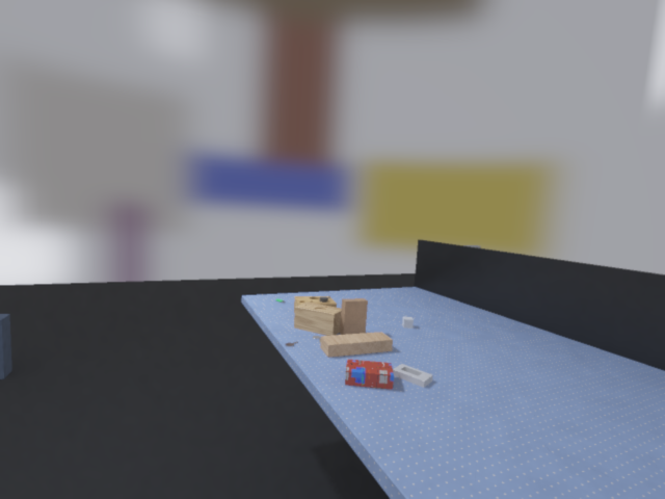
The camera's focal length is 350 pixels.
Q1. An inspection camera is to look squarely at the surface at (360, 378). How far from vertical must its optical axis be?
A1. About 90°.

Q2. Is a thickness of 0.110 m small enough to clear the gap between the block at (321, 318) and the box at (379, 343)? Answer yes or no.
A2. No.

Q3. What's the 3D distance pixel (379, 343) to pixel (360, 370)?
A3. About 0.189 m.

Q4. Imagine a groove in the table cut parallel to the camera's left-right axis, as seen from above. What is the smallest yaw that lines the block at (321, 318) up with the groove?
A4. About 26°.

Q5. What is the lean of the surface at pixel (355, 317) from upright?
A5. About 0°.

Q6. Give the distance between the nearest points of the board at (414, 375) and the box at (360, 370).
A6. About 0.008 m.

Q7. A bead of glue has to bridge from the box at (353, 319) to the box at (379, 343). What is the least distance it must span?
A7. About 0.064 m.

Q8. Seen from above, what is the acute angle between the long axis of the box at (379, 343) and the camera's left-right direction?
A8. About 20°.

